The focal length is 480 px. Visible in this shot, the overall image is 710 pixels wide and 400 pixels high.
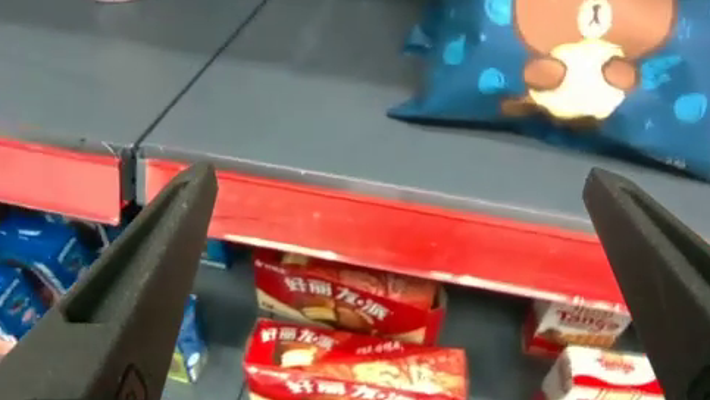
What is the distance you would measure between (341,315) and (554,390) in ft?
0.872

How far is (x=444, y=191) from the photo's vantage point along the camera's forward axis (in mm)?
271

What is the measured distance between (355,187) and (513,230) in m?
0.092

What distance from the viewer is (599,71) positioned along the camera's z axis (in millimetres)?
257

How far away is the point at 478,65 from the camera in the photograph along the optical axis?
0.891ft

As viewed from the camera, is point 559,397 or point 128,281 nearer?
point 128,281

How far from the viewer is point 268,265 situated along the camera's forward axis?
609mm

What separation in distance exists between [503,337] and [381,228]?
0.459 m

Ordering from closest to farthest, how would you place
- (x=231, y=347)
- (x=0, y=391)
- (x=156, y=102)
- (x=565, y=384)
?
(x=0, y=391)
(x=156, y=102)
(x=565, y=384)
(x=231, y=347)

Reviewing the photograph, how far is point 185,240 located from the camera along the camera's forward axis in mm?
102

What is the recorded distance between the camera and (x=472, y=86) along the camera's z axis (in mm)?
277

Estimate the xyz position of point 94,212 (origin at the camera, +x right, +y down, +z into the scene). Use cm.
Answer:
(-16.0, 0.8, 30.1)

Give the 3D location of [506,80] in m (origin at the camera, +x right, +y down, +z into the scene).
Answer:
(0.086, -0.068, 0.269)

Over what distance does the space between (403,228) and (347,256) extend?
38mm

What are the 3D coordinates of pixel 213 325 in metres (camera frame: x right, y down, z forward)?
(-0.194, 0.173, 0.671)

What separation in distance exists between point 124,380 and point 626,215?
0.329 feet

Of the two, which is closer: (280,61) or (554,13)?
(554,13)

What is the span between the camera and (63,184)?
0.977 feet

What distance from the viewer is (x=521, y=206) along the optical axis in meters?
0.263

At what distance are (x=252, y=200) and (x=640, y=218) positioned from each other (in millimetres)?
224

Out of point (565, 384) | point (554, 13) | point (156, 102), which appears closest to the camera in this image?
point (554, 13)

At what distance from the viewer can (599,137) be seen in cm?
27.9

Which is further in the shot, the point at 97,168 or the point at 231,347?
the point at 231,347
